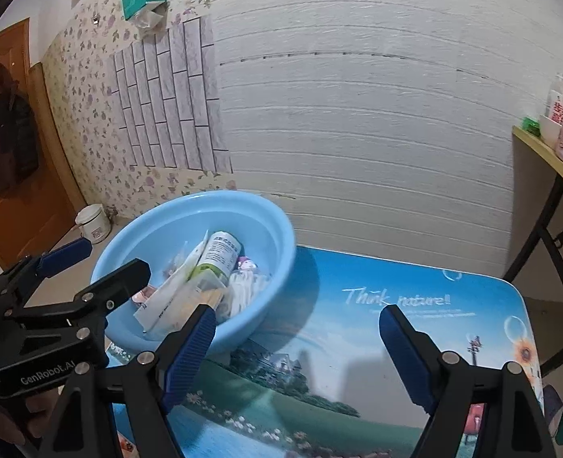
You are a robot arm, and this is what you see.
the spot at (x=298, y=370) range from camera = 23.2 cm
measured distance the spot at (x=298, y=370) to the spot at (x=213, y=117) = 80.2 cm
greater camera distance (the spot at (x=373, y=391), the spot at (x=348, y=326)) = the spot at (x=348, y=326)
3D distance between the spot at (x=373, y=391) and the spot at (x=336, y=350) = 6.4 cm
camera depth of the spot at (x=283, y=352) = 25.1 cm
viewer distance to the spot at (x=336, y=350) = 24.7 cm
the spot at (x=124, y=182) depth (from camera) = 120.6 cm
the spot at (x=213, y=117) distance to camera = 77.4 cm
